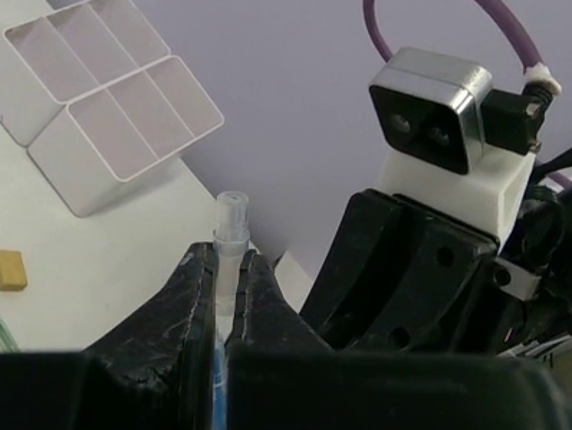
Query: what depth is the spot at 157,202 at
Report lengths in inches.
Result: 26.9 inches
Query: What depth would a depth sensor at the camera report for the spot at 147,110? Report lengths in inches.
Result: 23.7 inches
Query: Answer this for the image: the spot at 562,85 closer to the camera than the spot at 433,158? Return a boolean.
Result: False
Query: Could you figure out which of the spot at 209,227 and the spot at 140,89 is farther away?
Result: The spot at 209,227
